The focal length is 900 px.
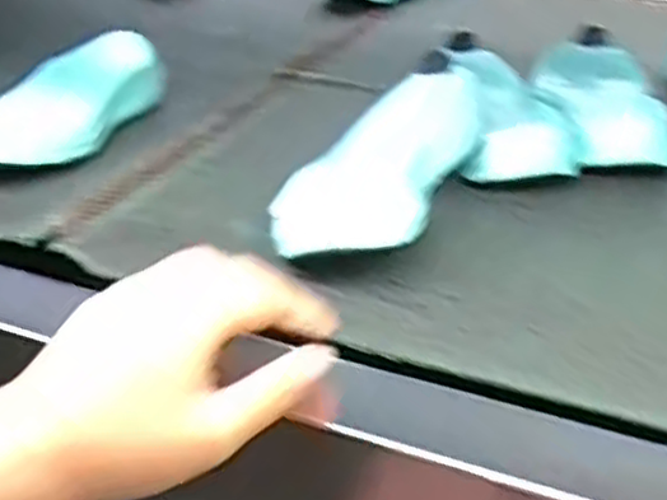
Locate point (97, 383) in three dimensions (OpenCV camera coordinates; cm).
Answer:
(-8.0, 4.5, 30.8)

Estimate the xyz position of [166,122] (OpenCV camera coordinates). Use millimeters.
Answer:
(-118, -90, 635)

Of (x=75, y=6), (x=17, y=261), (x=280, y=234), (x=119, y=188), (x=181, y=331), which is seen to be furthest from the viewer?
(x=75, y=6)

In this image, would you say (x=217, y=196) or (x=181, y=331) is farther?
(x=217, y=196)

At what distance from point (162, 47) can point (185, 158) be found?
0.265 metres

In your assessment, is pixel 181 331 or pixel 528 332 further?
pixel 528 332

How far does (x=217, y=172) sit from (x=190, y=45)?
0.999 feet

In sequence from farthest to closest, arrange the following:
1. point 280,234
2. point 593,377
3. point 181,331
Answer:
1. point 280,234
2. point 593,377
3. point 181,331

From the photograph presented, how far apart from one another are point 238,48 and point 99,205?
16.34 inches

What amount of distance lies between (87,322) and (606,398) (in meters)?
0.206

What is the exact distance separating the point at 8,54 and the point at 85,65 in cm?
44.5

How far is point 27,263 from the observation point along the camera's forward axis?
0.468 metres

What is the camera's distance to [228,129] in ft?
1.976

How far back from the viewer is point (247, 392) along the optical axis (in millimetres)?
315

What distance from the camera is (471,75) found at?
54.7 centimetres

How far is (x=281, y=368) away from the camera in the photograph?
325 millimetres

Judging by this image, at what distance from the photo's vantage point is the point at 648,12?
31.96 inches

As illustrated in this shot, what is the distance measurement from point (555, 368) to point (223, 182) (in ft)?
0.874

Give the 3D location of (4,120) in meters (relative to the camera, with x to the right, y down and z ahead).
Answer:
(-0.202, -0.080, 0.556)

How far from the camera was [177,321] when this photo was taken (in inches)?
12.48

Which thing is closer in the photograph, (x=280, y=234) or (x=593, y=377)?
(x=593, y=377)

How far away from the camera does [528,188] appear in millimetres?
533

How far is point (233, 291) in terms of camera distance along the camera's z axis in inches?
12.98
